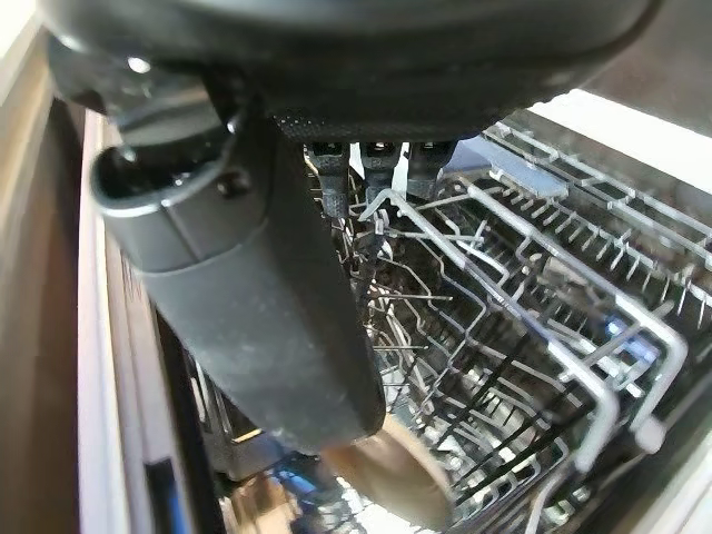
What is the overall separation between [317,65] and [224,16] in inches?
0.47

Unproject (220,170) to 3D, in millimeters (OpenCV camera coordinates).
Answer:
(-17, -14, 43)

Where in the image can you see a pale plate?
[388, 482]

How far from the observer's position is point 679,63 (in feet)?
0.555

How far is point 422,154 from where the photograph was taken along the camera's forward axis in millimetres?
127

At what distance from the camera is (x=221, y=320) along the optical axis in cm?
5.5

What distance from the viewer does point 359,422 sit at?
0.273 feet

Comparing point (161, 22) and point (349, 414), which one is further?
point (349, 414)

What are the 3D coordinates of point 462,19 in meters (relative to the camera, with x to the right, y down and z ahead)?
(0.013, -0.032, 0.042)

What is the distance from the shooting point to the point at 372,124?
7.0 centimetres

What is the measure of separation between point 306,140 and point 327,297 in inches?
1.86

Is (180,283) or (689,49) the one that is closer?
(180,283)

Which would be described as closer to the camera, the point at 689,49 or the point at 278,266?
the point at 278,266

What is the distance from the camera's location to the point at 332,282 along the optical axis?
64 mm

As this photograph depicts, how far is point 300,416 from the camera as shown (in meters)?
0.076

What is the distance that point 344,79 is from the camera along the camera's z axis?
0.159ft

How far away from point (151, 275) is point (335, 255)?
3.1cm

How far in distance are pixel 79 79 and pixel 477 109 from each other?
6.1 centimetres
